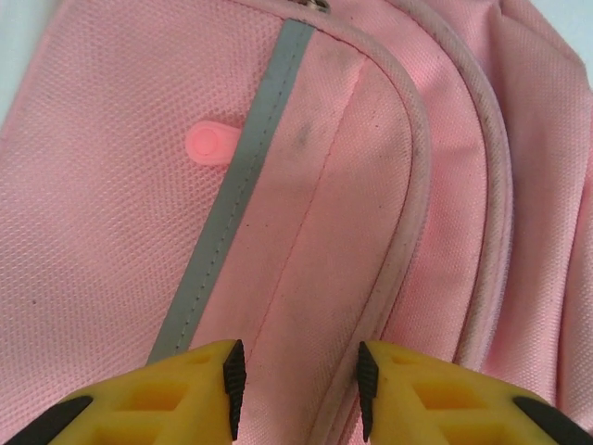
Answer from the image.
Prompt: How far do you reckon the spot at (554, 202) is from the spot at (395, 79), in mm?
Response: They're about 57 mm apart.

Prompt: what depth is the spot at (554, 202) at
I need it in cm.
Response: Somewhere near 10.2 cm.

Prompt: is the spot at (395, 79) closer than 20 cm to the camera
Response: Yes

